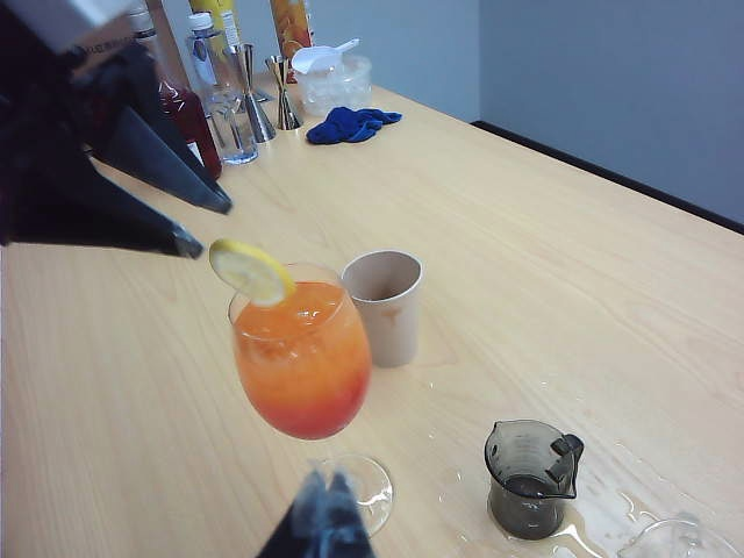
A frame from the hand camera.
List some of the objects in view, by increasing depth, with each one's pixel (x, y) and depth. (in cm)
- wine glass with orange drink: [302, 358]; 27.4 cm
- lemon slice: [248, 269]; 29.3 cm
- white paper cup: [384, 285]; 51.8 cm
- clear bottle: [220, 92]; 91.2 cm
- blue cloth: [342, 123]; 96.3 cm
- metal jigger: [263, 129]; 98.6 cm
- metal jigger: [287, 117]; 103.7 cm
- clear plastic container: [348, 84]; 104.3 cm
- white plastic scoop: [321, 57]; 105.1 cm

